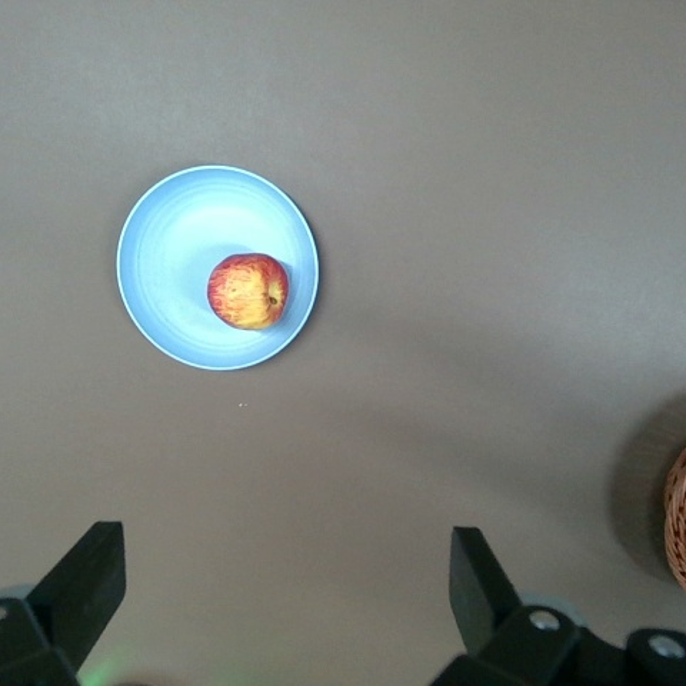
lateral correction for the apple @ (247, 286) = Left
lateral correction for the blue plate @ (202, 215) = Left by 110 mm
depth to the apple @ (247, 286) = 495 mm
